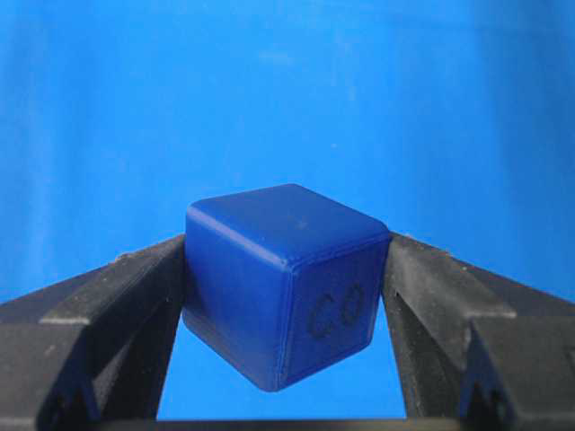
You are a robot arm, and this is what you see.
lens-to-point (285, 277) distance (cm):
12.4
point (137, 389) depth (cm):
12.1
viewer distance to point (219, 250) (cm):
13.7
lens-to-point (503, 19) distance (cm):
53.5
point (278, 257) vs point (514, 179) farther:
point (514, 179)
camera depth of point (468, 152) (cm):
48.0
